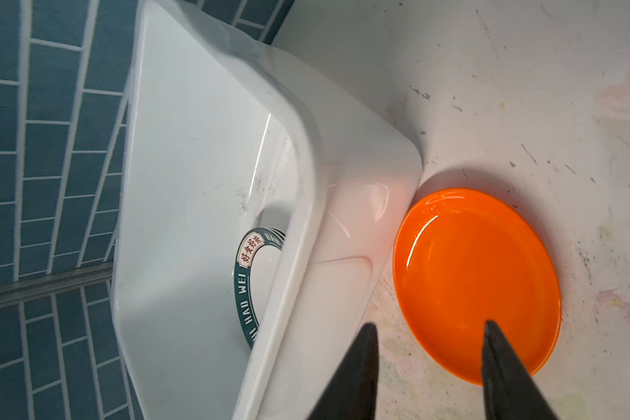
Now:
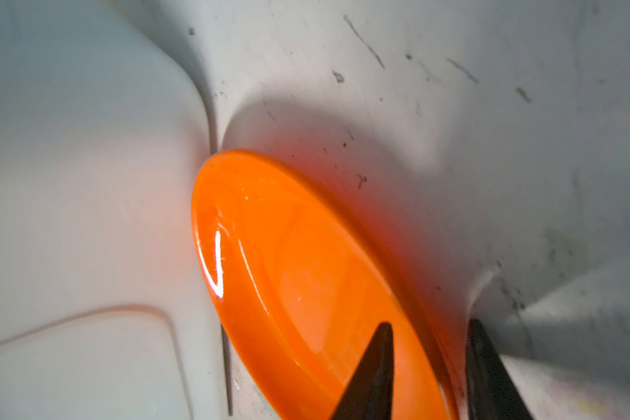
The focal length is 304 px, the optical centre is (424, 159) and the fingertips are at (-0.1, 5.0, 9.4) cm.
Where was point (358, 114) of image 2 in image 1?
[519, 179]
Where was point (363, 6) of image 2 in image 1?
[531, 142]
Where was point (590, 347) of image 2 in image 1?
[615, 274]
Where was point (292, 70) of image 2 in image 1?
[486, 158]
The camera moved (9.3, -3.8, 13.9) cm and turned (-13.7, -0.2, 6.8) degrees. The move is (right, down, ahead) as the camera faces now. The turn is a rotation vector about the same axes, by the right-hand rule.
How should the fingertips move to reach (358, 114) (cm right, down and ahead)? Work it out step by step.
Same point in image 1: (519, 179)
Lens distortion: small
With the camera's turn undone = (519, 179) rotated by (13.7, 0.2, -6.8) degrees = (519, 94)
Shift in x = 519 − 358 = 161 px
Pixels from centre = 519 − 424 = 95 px
Depth = (focal length × move right − pixels from centre × move ahead) / shift = (304 × 9.3 − 95 × 13.9) / 161 = (2827.2 − 1320.5) / 161 = 1506.7 / 161 = 9.4 cm
Right of the camera = (x − centre x) × depth / focal length = (358 − 424) × 9.4 / 304 = -2.0 cm
Down from the camera = (y − centre y) × depth / focal length = (114 − 159) × 9.4 / 304 = -1.4 cm
Offset = (right, down, depth) − fingertips = (-2.0, -1.4, 9.4) − (-0.1, 5.0, 9.4) = (-1.9, -6.4, 0.0) cm
Is that point where the fingertips would close? no
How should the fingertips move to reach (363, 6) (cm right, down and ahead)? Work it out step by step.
Same point in image 1: (531, 142)
Lens distortion: small
With the camera's turn undone = (531, 142) rotated by (13.7, 0.2, -6.8) degrees = (530, 53)
Shift in x = 530 − 363 = 167 px
Pixels from centre = 530 − 424 = 106 px
Depth = (focal length × move right − pixels from centre × move ahead) / shift = (304 × 9.3 − 106 × 13.9) / 167 = (2827.2 − 1473.4) / 167 = 1353.8 / 167 = 8.1 cm
Right of the camera ≈ -1.6 cm
Down from the camera ≈ -3.9 cm
Offset = (right, down, depth) − fingertips = (-1.6, -3.9, 8.1) − (-0.1, 5.0, 9.4) = (-1.5, -8.9, -1.3) cm
Is that point where the fingertips would close? no
